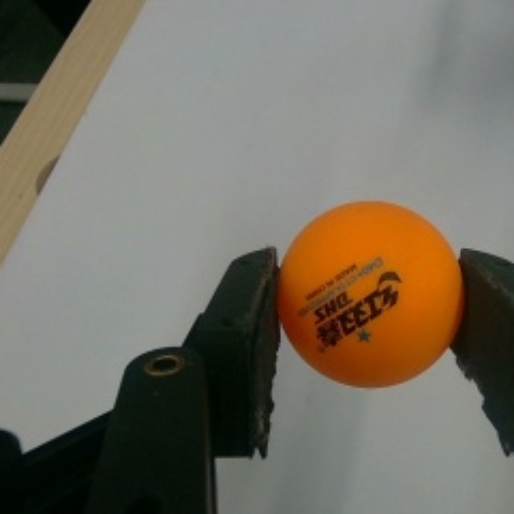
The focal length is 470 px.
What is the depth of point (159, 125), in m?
0.370
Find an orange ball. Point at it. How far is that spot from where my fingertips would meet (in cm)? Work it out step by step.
Where the fingertips would meet: pixel (367, 288), depth ≈ 11.4 cm
Orange ball: pixel (371, 294), depth ≈ 7.7 cm
Forward = object depth - fingertip depth = 7.7 - 11.4 = -3.7 cm
Right of the fingertips ≈ -0.2 cm
Down from the fingertips ≈ -0.1 cm
Distance = √(forward² + right² + down²) = √((-3.7)² + (-0.2)² + (-0.1)²) = 3.7 cm
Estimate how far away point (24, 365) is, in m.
0.298
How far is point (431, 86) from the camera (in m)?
0.336
